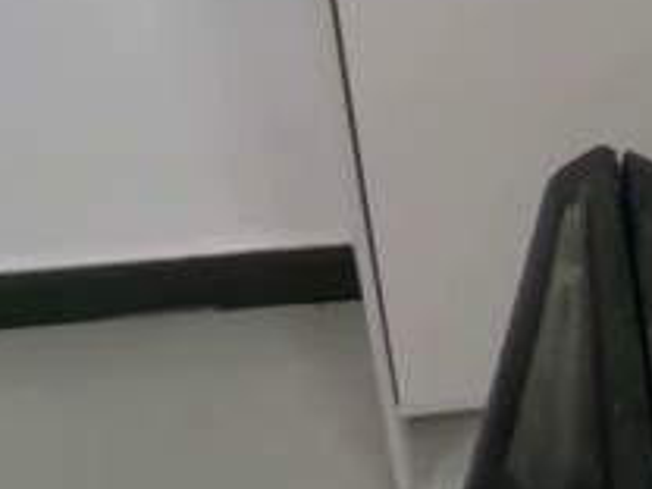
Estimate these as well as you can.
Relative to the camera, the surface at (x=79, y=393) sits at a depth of 991 mm.
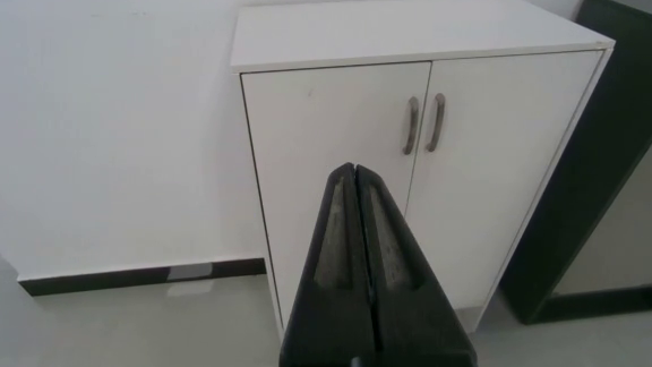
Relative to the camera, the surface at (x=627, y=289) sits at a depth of 900 mm.
